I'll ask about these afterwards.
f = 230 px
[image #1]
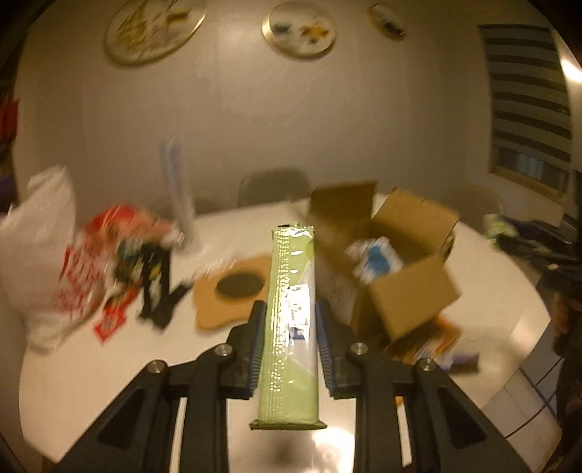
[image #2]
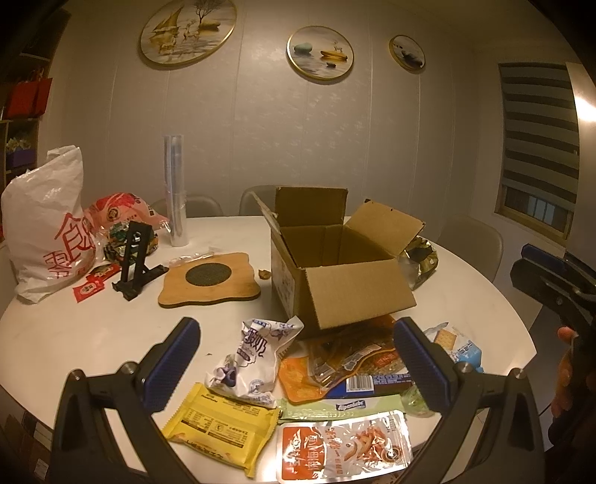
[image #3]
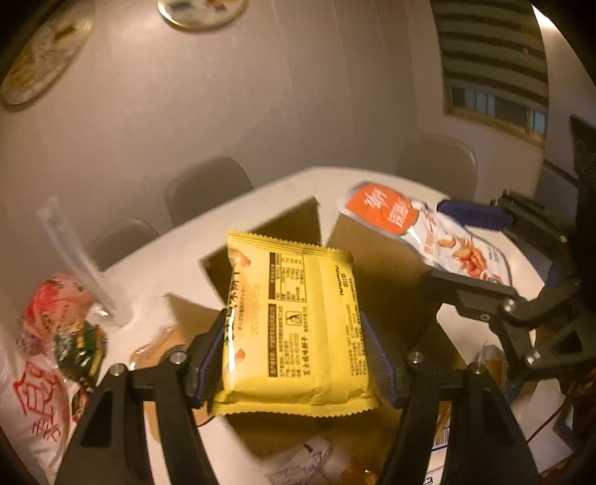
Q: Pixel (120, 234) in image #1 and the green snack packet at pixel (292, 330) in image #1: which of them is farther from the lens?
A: pixel (120, 234) in image #1
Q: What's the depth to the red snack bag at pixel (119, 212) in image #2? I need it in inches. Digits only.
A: 21.4
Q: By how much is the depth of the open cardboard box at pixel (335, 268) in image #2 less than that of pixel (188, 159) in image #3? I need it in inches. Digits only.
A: 25.1
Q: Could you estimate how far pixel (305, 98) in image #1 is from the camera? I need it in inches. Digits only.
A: 43.2
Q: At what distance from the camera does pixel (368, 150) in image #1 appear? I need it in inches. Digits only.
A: 51.9
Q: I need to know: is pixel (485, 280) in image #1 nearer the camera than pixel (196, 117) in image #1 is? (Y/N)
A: Y
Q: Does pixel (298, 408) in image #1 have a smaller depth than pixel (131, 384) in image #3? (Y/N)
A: N
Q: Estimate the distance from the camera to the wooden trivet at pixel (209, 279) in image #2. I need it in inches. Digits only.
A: 16.4
